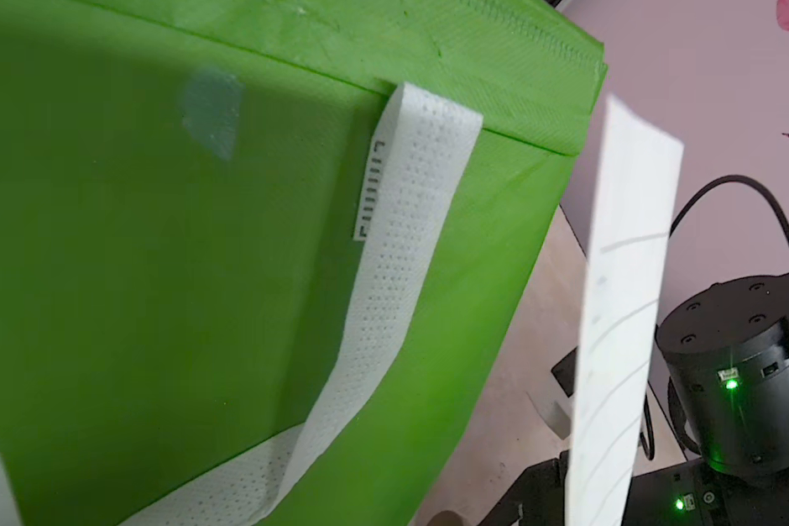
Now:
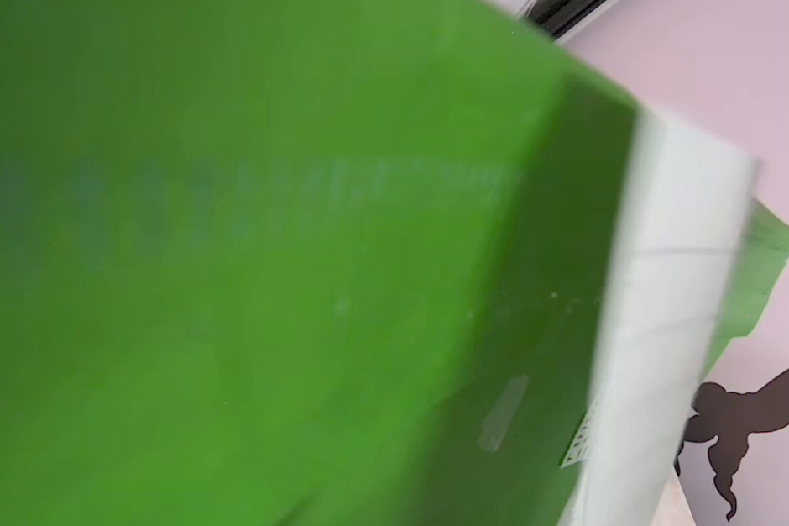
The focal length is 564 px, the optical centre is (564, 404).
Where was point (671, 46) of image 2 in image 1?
[631, 25]
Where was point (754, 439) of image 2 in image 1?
hidden
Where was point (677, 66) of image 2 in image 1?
[638, 43]
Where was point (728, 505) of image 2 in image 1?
hidden
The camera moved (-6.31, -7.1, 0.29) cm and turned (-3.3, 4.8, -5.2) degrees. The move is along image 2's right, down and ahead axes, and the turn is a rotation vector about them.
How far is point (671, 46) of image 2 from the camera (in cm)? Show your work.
Match in image 1: (631, 25)
Lens distortion: small, but non-square pixels can throw off triangulation
Estimated depth ≈ 68.1 cm
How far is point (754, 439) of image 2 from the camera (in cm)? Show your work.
Match in image 1: hidden, so can't triangulate
Estimated depth ≈ 73.6 cm
